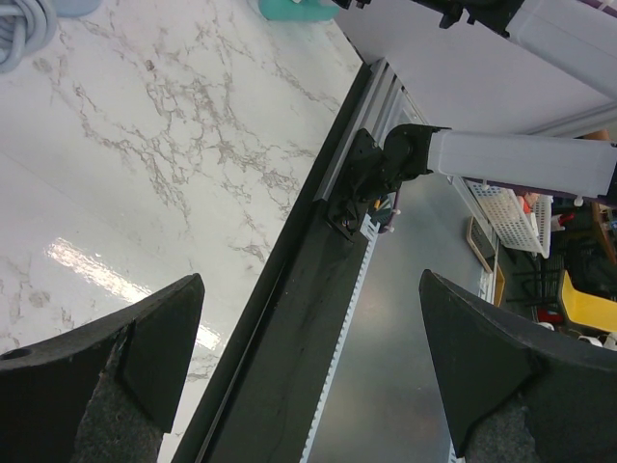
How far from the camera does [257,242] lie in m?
0.447

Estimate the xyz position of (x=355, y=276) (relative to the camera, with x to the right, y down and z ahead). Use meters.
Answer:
(0.061, 0.064, 0.558)

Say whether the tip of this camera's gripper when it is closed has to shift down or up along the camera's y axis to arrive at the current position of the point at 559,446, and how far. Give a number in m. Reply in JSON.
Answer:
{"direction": "down", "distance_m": 0.020}

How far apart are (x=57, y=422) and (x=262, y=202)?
403 millimetres

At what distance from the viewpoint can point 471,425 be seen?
0.099 m

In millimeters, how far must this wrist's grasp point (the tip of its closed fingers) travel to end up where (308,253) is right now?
350

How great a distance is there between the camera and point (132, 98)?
14.43 inches

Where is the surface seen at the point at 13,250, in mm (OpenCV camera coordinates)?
(-226, 13, 281)

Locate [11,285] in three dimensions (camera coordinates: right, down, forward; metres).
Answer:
(-0.224, 0.039, 0.276)

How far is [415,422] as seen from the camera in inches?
24.02

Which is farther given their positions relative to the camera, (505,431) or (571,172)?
(571,172)

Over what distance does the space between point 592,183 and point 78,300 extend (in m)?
0.482

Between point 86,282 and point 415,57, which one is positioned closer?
point 86,282

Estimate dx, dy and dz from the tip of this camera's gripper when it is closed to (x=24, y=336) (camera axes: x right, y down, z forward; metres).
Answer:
(-0.213, 0.058, 0.128)

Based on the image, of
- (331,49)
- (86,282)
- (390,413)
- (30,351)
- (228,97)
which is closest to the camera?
(30,351)

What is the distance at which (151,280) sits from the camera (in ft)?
1.151

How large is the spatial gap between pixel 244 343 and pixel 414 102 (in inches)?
24.60

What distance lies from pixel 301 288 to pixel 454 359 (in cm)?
37.3

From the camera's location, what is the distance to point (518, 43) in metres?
0.398

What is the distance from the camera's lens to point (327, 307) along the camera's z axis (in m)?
0.505

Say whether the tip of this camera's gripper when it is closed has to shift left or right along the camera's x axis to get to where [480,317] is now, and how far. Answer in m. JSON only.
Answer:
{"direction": "right", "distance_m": 0.043}

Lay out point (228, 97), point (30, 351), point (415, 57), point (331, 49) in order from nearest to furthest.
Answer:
point (30, 351)
point (228, 97)
point (331, 49)
point (415, 57)

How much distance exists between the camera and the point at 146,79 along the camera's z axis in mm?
380

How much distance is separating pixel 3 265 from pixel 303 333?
0.305 meters

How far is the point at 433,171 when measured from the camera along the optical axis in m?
0.479

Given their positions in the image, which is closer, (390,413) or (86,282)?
(86,282)

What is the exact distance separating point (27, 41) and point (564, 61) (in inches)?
18.97
